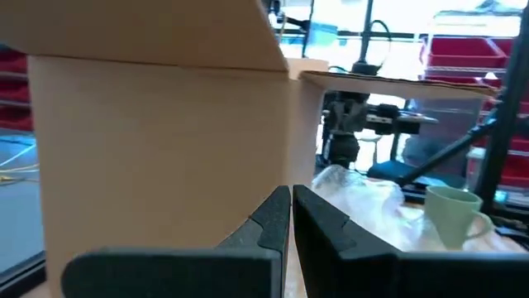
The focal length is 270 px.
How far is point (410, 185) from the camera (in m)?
0.775
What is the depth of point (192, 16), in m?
0.138
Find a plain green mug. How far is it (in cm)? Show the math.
Location: (452, 216)
Edge pixels: (442, 186), (471, 238)
Size in the image = sqrt((471 - 442)^2 + (238 - 186)^2) = 60 px
Physical size: about 10.7 cm
Distance from the camera = focal length * physical size / size in the image = 270 * 10.7 / 60 = 48.1 cm
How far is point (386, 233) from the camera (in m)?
0.480
